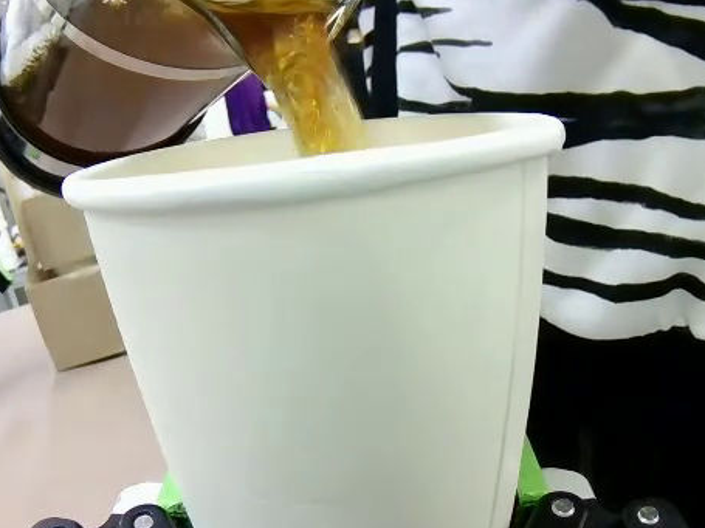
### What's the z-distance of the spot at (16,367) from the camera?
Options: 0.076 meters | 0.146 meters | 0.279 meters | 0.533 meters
0.533 meters

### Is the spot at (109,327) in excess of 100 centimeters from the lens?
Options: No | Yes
No

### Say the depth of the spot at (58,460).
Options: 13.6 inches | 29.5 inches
13.6 inches

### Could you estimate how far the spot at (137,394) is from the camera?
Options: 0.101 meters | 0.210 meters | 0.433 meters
0.433 meters

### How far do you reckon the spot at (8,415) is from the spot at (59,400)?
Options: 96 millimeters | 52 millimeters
52 millimeters

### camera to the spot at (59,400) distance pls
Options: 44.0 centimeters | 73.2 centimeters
44.0 centimeters

